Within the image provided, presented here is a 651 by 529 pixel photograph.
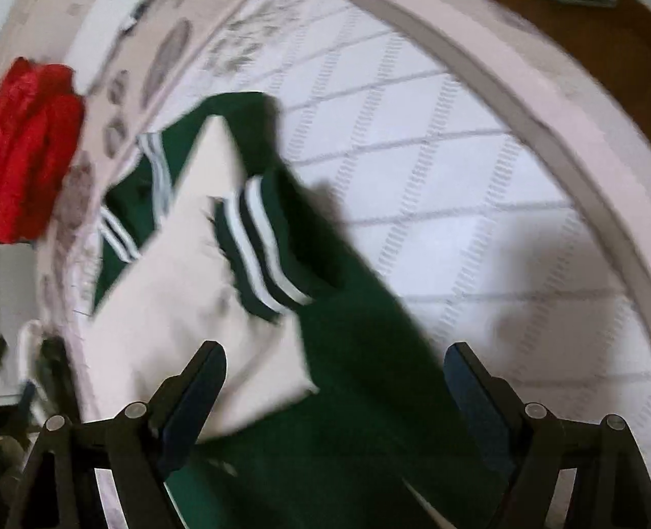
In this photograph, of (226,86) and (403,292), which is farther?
(226,86)

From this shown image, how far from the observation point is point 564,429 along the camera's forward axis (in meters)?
0.059

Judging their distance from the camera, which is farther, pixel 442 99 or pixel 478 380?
pixel 442 99

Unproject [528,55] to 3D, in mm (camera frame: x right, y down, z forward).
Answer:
(161, -167, 169)

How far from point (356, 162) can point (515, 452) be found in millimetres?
225

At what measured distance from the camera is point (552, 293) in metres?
0.166

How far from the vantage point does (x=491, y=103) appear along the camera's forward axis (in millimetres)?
187

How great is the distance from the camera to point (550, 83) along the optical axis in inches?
6.39

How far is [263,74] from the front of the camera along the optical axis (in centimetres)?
30.3

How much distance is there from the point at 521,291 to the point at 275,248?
0.576 ft

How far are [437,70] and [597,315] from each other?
0.725 ft

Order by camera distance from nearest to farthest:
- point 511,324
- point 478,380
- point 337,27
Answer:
point 478,380, point 511,324, point 337,27

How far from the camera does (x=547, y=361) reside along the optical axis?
0.536 feet

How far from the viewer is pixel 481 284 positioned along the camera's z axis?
191mm

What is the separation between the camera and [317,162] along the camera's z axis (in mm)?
259

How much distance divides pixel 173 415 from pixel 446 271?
18.6 cm

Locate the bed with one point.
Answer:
[490, 200]

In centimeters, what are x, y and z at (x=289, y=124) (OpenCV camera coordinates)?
(-3.5, -13.3, 27.7)
